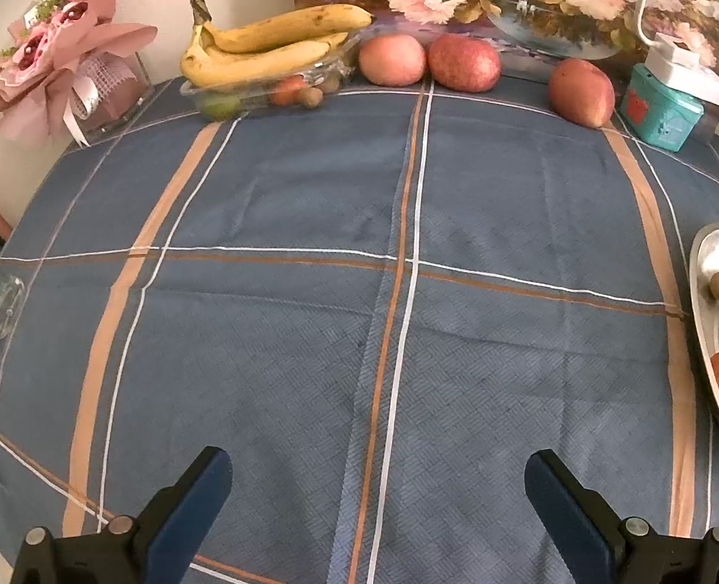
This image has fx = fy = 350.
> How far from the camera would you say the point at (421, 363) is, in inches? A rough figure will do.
roughly 7 inches
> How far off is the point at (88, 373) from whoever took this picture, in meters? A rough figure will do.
roughly 0.21 meters
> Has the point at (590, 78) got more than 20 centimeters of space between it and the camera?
yes
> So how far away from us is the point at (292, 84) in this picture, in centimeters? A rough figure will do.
roughly 30 centimeters
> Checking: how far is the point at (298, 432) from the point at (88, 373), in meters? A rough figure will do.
roughly 0.18 meters
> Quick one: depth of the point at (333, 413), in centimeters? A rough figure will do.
roughly 18 centimeters
